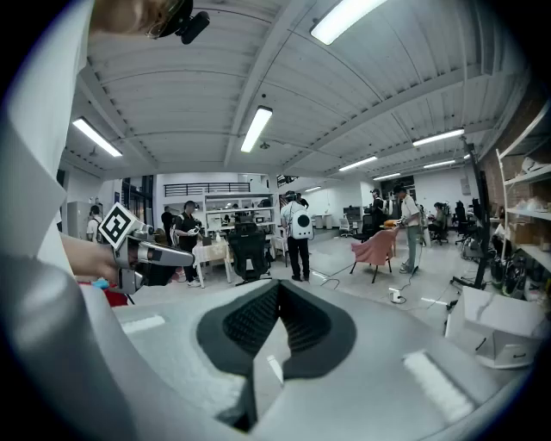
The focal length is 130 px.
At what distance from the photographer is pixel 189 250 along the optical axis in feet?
7.200

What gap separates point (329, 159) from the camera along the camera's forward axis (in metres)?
4.041

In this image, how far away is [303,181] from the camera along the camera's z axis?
5.773 meters

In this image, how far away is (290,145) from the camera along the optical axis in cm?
252.7

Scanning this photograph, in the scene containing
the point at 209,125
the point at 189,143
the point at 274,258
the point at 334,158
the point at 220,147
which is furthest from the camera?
the point at 334,158

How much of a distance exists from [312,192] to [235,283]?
18.190ft

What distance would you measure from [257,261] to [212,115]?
248.0 centimetres

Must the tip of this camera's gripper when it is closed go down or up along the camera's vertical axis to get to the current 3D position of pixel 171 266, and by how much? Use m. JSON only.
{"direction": "down", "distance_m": 0.045}

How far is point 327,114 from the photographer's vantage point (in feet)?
6.421

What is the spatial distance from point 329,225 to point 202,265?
5.514 metres

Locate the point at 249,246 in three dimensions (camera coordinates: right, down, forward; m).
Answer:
(-0.392, 0.412, 1.751)

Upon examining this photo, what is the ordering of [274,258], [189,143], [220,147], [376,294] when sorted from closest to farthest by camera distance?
[376,294] < [189,143] < [220,147] < [274,258]

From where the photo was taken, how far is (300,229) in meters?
2.086

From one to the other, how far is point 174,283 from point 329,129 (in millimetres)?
4638

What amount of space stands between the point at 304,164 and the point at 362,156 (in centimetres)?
205.7

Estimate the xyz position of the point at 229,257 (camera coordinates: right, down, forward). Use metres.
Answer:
(-0.890, 0.742, 2.267)

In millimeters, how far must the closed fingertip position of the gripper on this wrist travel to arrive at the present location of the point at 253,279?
1994

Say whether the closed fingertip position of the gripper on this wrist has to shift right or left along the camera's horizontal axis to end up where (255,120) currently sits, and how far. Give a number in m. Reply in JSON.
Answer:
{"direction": "left", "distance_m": 0.309}

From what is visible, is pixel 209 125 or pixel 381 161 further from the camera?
pixel 381 161

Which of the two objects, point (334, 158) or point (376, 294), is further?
point (334, 158)

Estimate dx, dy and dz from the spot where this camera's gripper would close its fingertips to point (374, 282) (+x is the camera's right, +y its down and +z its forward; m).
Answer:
(1.600, 1.027, 1.595)

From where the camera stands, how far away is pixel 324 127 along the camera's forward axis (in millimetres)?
2329

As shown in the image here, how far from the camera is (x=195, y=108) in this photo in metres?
1.458

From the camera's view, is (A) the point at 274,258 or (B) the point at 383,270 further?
(A) the point at 274,258

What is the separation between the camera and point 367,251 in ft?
6.165

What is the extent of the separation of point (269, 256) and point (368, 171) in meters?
5.733

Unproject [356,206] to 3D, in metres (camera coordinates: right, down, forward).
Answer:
(3.553, -0.482, 5.297)
